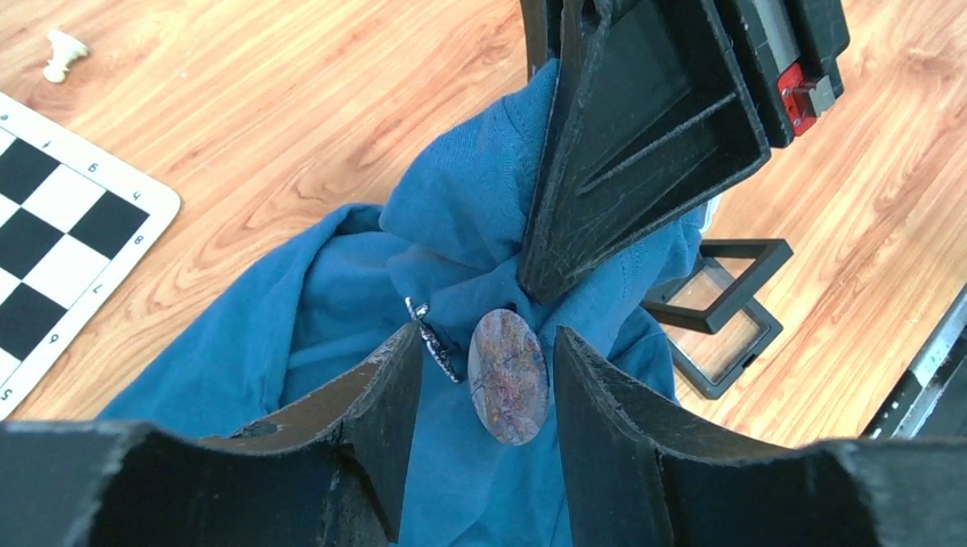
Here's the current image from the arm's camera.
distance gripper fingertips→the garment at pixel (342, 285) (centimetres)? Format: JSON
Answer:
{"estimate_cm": 15.8}
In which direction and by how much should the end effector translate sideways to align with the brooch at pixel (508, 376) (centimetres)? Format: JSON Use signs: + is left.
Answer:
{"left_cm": -0.6}
